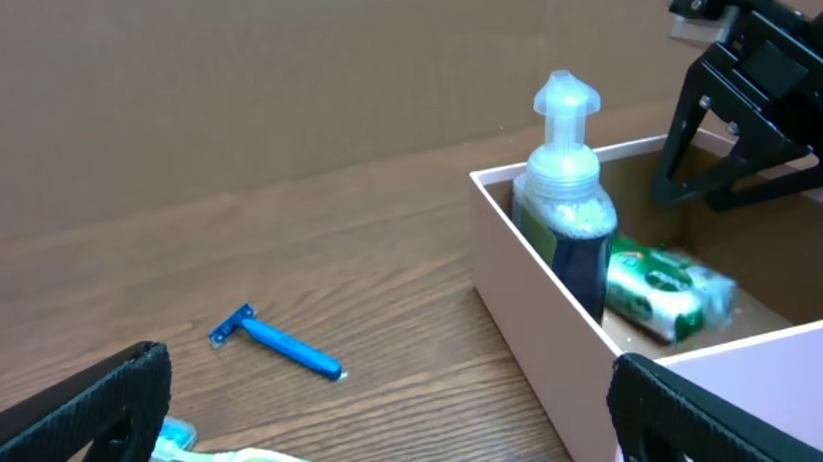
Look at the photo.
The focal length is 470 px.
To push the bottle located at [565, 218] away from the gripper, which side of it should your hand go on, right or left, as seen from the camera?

left

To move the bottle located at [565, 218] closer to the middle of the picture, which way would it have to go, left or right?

left

